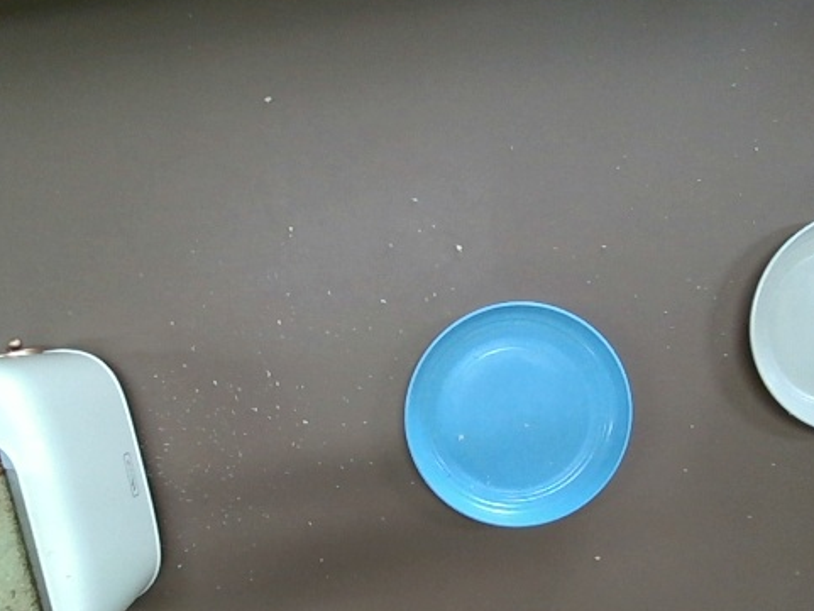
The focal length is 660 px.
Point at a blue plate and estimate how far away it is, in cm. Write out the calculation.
Pixel: (518, 413)
Edge pixels: (405, 413), (632, 413)
Span in the image = 632 - 405 = 227 px
Real span ≈ 19.7 cm
Depth = focal length × real span / span in the image = 660 × 19.7 / 227 = 57.3 cm
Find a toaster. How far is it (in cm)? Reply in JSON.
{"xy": [44, 413], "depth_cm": 44.3}
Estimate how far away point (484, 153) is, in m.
0.567
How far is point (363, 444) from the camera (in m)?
0.594
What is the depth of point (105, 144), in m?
0.560
